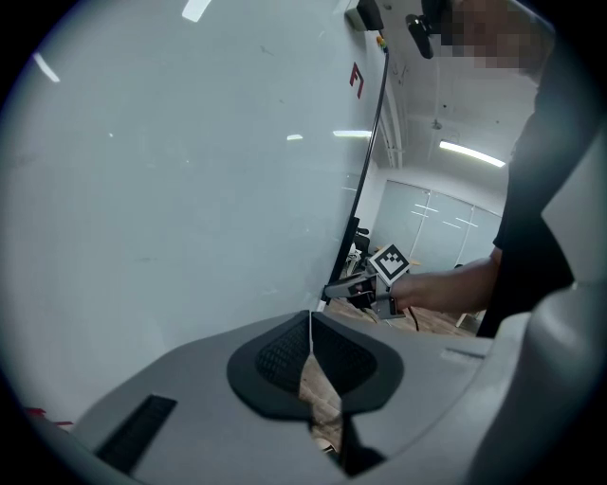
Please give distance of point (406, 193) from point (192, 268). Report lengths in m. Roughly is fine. Around 3.8m
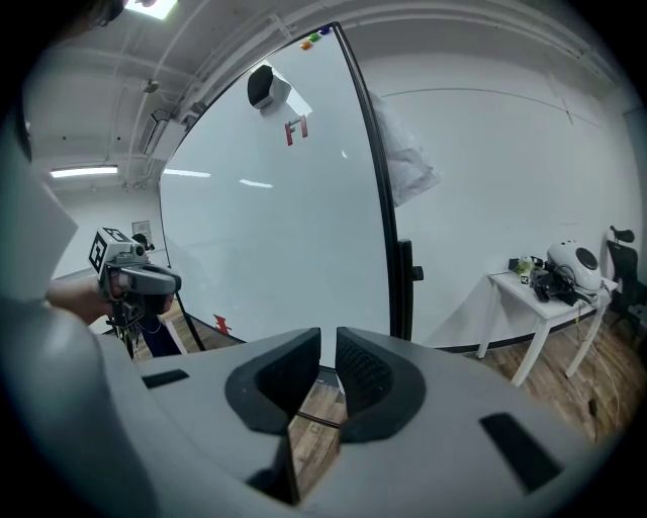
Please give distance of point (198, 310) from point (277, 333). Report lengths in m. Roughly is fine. Around 0.6m
